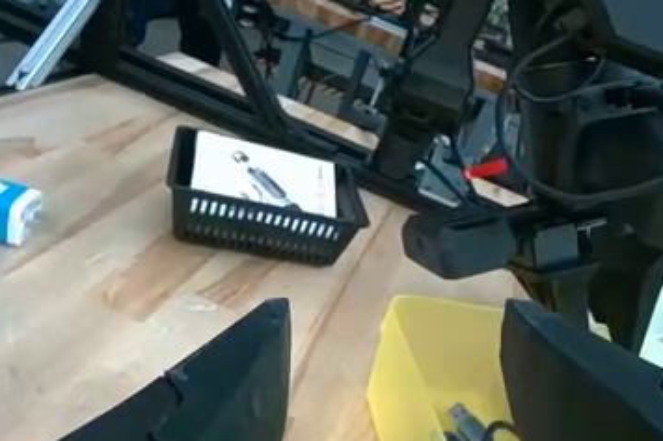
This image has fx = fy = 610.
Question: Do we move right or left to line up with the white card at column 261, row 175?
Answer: Left.

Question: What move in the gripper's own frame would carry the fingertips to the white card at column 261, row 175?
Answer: Left by 8.1 cm, down by 7.6 cm, forward by 37.0 cm.

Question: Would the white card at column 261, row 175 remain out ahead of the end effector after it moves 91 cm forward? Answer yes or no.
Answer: No.

